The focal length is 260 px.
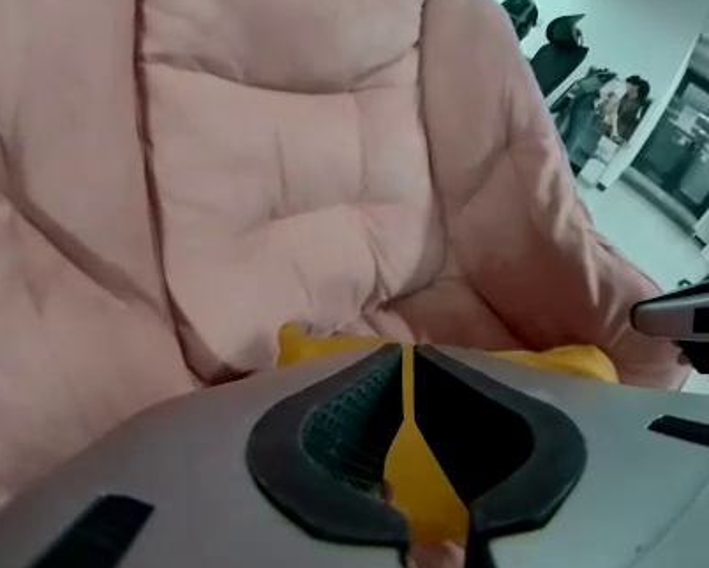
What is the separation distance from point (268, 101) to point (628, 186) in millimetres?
4967

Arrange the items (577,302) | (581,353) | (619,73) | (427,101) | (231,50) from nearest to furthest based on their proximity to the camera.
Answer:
(231,50) < (581,353) < (577,302) < (427,101) < (619,73)

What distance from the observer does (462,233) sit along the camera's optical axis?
35.6 centimetres

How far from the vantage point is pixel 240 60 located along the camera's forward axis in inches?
7.45

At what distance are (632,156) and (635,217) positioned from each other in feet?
2.588

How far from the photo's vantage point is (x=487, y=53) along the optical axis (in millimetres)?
246

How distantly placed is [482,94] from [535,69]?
122.1 centimetres

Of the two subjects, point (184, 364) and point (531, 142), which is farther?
point (531, 142)

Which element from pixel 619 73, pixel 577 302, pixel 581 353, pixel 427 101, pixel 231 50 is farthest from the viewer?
pixel 619 73

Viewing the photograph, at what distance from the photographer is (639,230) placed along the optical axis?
1.951m

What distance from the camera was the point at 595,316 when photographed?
0.236m

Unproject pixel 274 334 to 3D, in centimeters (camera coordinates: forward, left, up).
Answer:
(27.9, 8.1, -5.2)

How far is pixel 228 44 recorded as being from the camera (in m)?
0.173

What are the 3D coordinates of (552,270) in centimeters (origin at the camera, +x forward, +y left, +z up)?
(26.9, -23.4, 0.5)

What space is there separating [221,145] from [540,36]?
400.5 cm

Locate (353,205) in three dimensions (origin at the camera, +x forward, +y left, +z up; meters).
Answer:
(0.322, 0.003, 0.096)

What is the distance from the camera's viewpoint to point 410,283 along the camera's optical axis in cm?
36.5

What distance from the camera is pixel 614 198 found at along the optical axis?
2.221 metres

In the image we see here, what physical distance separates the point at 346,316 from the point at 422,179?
0.679 ft

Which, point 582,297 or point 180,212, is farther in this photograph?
point 582,297

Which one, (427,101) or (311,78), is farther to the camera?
(427,101)

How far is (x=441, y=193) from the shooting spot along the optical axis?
0.349 m

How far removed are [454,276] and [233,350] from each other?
29.7cm
